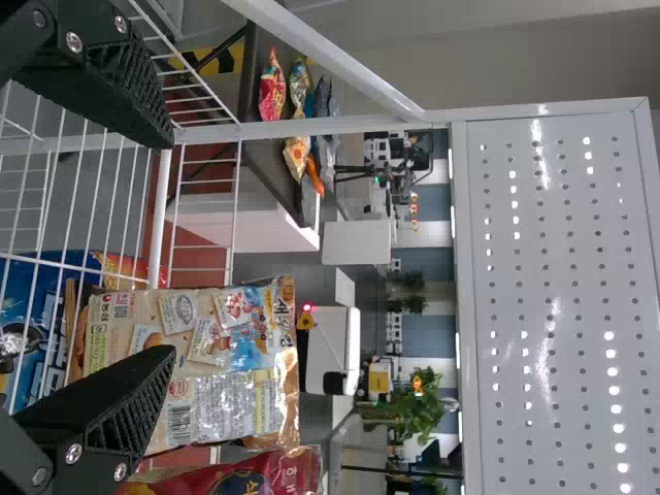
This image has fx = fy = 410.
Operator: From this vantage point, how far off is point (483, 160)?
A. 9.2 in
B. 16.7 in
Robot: B.
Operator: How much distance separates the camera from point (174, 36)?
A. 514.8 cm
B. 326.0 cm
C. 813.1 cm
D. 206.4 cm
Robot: D.
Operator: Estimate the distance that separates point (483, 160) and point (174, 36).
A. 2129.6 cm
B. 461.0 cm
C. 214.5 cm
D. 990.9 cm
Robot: C.
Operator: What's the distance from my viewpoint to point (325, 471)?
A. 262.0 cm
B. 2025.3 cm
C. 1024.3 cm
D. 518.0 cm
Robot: D.
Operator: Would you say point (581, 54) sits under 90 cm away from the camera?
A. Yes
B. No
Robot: B.
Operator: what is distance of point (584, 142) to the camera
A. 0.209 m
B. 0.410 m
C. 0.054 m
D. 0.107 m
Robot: B.
